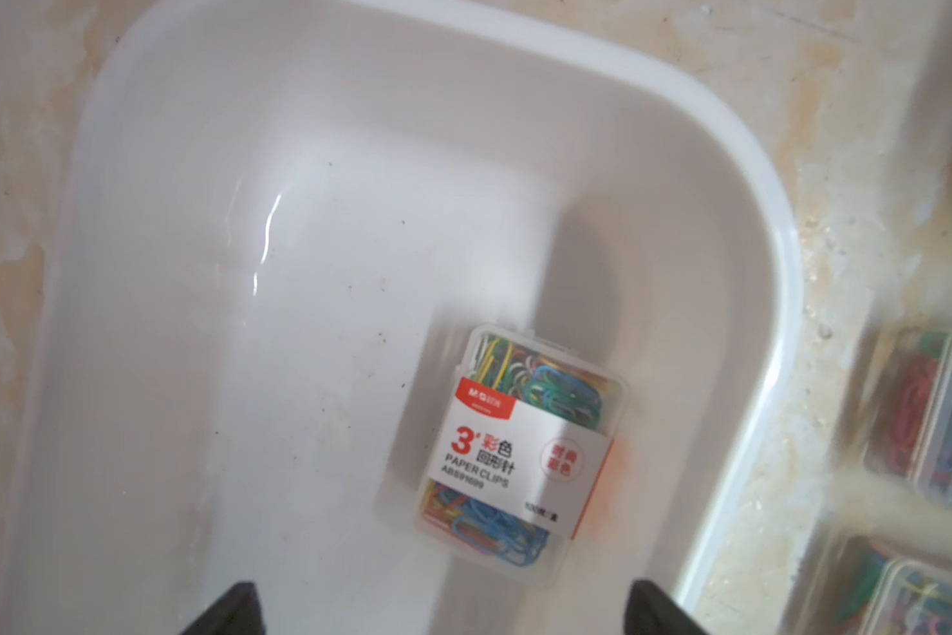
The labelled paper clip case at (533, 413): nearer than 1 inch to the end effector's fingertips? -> no
